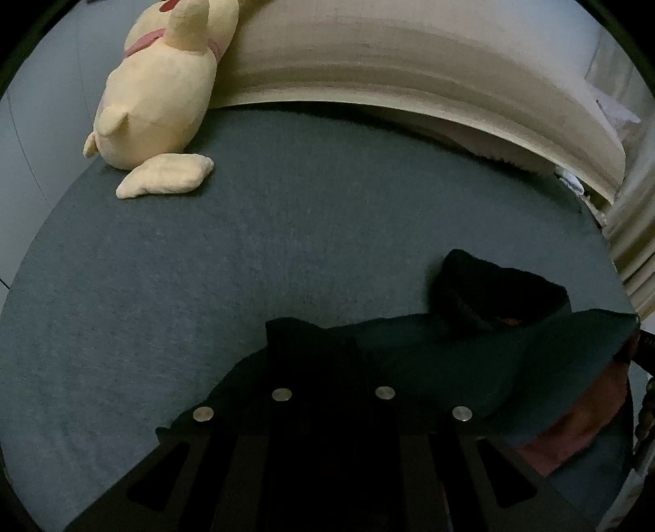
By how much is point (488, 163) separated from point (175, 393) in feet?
1.943

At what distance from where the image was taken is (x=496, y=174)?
0.377 m

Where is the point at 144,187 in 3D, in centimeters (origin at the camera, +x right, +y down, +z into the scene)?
(-18.2, -9.4, 19.3)

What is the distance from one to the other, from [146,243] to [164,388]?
12.6 centimetres

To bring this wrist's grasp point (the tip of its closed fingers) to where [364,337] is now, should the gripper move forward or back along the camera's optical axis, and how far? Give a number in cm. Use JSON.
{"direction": "forward", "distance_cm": 2.5}

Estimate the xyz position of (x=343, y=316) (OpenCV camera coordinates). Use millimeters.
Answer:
(12, 24, 169)

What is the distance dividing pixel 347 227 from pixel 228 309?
0.394 feet

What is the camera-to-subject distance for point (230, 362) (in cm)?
14.0

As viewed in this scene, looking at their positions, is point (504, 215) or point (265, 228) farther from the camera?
point (504, 215)

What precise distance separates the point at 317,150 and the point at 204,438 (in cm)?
31.0

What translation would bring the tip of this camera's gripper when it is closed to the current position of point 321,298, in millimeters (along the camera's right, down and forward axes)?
(-3, -23, 44)

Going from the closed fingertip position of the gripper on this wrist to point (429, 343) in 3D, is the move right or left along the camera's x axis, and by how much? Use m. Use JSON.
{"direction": "right", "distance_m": 0.066}

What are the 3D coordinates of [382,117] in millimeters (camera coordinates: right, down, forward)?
(95, -276, 355)

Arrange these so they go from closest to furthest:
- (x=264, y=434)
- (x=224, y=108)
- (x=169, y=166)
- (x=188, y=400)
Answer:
1. (x=264, y=434)
2. (x=188, y=400)
3. (x=169, y=166)
4. (x=224, y=108)

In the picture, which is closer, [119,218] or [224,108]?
[119,218]

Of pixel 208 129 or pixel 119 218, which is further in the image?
pixel 208 129

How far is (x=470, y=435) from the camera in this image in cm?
6.0

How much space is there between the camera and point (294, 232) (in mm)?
205

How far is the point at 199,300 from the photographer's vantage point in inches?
6.26

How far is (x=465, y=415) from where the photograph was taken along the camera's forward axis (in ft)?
0.229

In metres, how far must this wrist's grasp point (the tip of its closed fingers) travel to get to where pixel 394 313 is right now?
0.068

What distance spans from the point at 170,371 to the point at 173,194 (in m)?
0.176

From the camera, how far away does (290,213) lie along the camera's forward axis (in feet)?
0.711

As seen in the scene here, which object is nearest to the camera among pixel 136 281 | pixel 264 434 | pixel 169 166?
pixel 264 434

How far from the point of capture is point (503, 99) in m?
0.252

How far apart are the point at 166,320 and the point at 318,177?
0.199 metres

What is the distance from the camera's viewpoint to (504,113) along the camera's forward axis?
273mm
